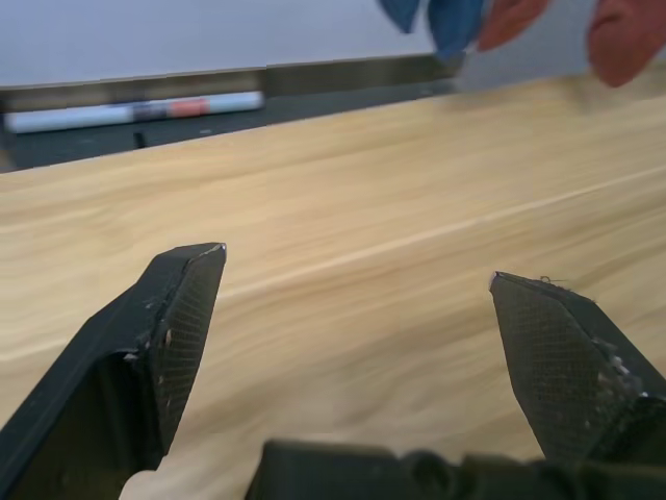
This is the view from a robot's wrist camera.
Q1. Compute the depth of the spot at pixel (167, 256) in camera coordinates. Answer in cm. Number only.
A1. 8.4

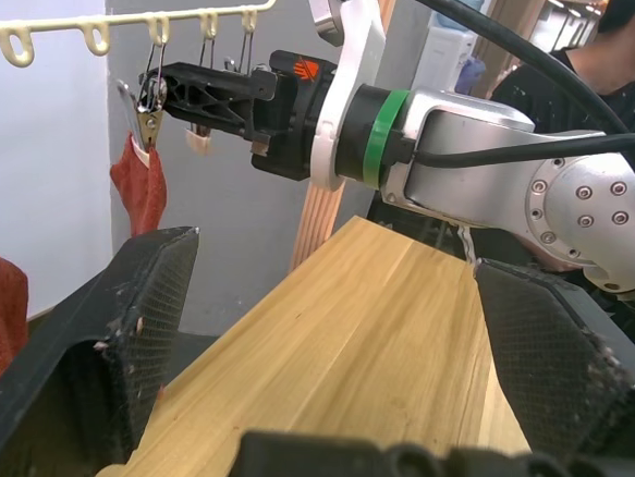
Q2. Compute the depth of the spot at pixel (634, 300) in camera coordinates. Answer in cm. Number only.
A2. 19.7

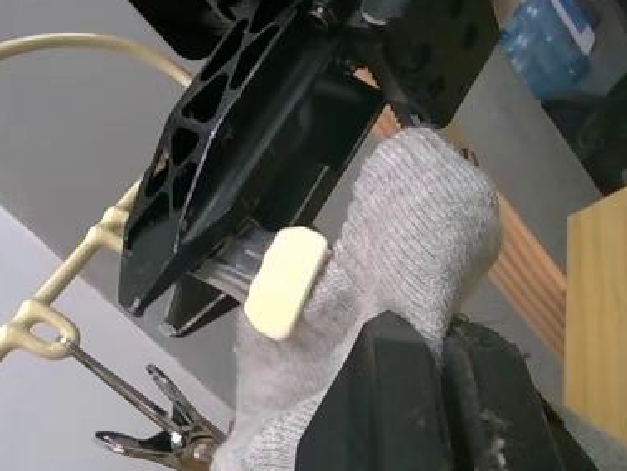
Q3. Compute the depth of the spot at pixel (450, 206) in camera coordinates. Answer in cm. Number only.
A3. 9.7

